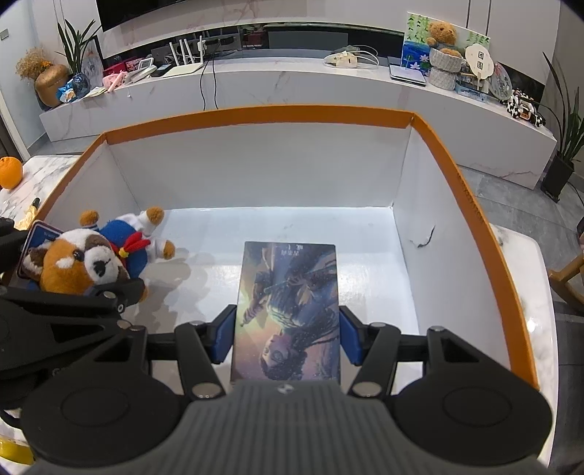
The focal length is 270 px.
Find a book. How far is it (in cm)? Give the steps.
Pixel: (287, 337)
Opposite edges: (236, 311), (338, 312)
Apparent size = sqrt((338 - 236)^2 + (312 - 311)^2) = 102 px
True size ≈ 4.4 cm
Distance = focal length * true size / apparent size = 270 * 4.4 / 102 = 11.6 cm
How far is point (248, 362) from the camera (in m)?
0.103
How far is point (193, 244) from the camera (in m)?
0.259
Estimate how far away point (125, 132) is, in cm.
20.0
